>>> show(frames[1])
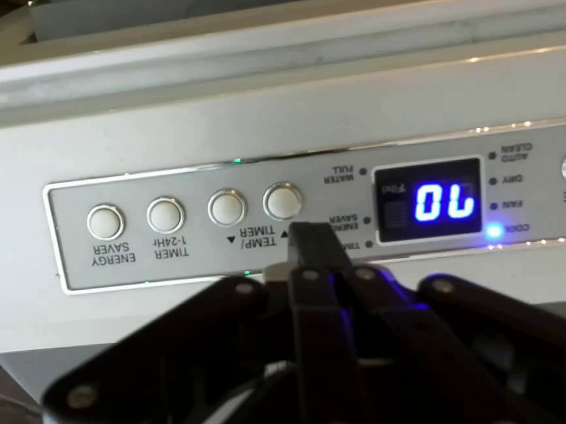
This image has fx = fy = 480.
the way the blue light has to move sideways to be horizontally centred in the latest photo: left.
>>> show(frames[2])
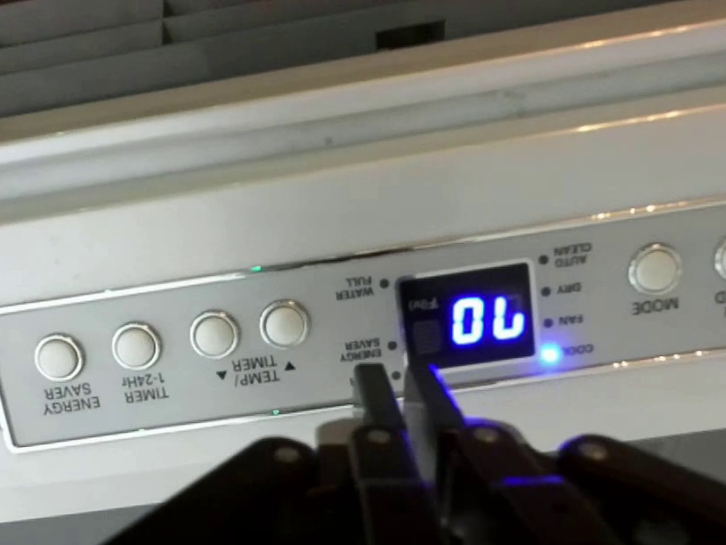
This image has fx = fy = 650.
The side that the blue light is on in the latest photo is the right.
